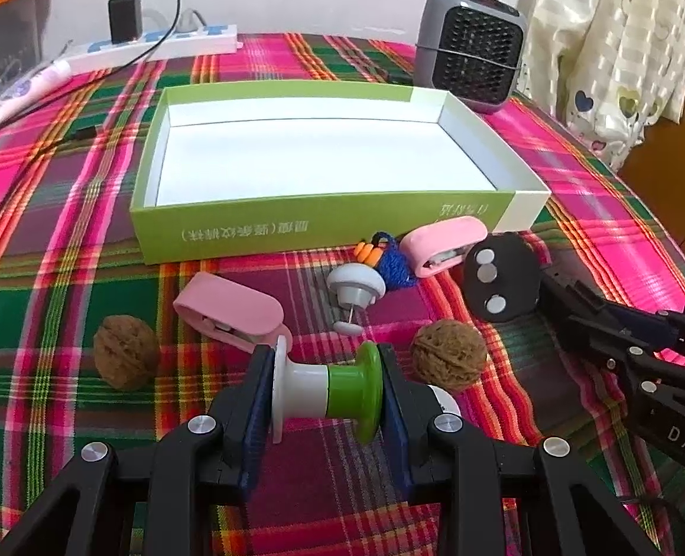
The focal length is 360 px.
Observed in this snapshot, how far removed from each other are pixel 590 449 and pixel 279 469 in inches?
5.71

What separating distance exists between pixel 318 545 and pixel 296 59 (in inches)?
18.12

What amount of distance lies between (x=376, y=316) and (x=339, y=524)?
0.09m

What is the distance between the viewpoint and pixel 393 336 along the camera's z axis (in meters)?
0.16

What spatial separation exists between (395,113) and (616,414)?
0.28m

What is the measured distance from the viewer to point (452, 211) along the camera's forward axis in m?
0.19

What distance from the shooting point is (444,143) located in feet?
0.93

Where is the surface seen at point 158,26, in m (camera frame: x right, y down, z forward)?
(-0.299, -0.413, 0.435)

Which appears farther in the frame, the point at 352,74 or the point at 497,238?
the point at 352,74

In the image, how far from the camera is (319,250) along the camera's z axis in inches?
7.25

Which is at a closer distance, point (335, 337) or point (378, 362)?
point (378, 362)

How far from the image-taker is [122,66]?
0.33 meters

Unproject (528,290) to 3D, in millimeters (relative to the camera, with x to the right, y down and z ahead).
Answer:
(90, 7, 161)

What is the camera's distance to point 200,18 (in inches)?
15.93

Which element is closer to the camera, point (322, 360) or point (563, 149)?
point (322, 360)

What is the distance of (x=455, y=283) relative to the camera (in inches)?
7.34

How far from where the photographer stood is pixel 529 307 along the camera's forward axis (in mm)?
158

